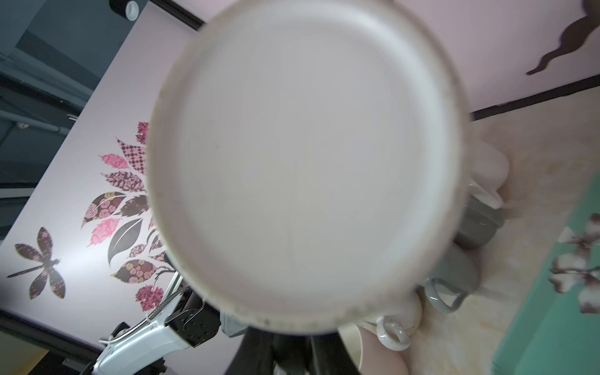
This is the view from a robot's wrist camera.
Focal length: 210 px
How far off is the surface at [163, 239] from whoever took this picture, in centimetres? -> Estimated at 7.6 cm.
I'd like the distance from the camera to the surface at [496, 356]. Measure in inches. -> 9.5 in from the camera.
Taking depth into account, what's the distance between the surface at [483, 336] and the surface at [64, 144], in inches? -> 41.9 in
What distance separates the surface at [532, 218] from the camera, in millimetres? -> 286 mm or so.
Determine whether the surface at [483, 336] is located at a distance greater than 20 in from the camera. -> no
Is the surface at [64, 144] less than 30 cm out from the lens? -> no
